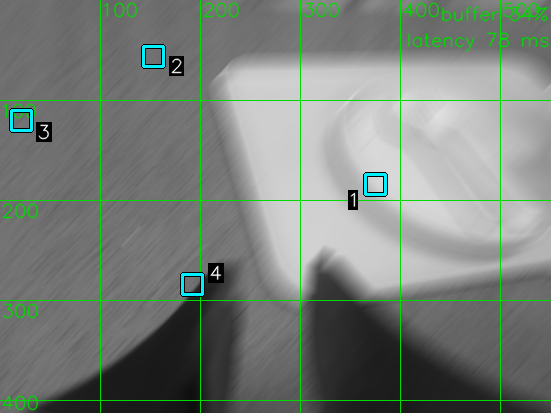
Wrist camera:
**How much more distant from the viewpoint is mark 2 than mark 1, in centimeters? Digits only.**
7.3

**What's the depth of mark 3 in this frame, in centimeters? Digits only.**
38.5

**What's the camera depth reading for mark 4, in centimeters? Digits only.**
31.8

